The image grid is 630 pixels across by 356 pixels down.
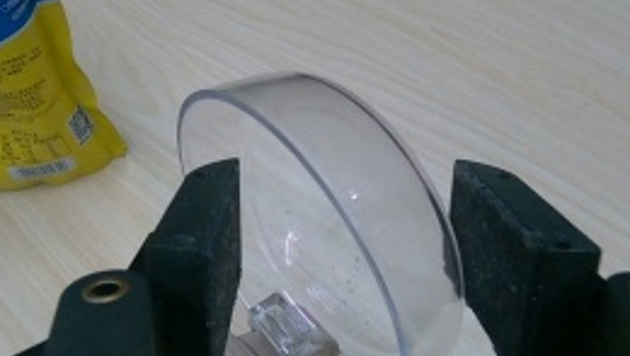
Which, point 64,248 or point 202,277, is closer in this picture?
point 202,277

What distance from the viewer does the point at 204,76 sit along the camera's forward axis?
0.36m

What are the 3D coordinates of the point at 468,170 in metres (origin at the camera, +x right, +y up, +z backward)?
(0.028, 0.001, -0.098)

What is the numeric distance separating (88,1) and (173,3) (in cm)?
6.7

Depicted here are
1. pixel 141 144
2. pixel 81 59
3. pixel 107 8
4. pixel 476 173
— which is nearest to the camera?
pixel 476 173

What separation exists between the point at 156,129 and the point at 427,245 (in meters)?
0.27

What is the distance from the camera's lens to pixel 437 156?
0.32 m

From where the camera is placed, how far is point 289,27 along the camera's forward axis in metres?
0.39

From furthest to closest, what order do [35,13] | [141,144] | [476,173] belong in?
[141,144]
[35,13]
[476,173]

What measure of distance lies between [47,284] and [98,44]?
0.19m

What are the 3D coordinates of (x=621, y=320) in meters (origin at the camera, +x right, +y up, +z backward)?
(0.036, -0.017, -0.064)

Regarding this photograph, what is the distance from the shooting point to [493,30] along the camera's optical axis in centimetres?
39.2

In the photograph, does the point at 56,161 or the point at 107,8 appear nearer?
the point at 56,161

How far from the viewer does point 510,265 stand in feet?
0.26

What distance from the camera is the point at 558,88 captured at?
1.175 ft

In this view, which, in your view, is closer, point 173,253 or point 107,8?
point 173,253

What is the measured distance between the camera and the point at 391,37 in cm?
38.4

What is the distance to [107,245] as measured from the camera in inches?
11.03

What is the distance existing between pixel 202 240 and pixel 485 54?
347 mm

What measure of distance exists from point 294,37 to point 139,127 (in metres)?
0.13

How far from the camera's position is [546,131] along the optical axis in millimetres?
335

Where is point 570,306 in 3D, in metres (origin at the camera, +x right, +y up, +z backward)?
(0.035, -0.018, -0.073)

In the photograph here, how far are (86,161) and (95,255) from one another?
0.06m
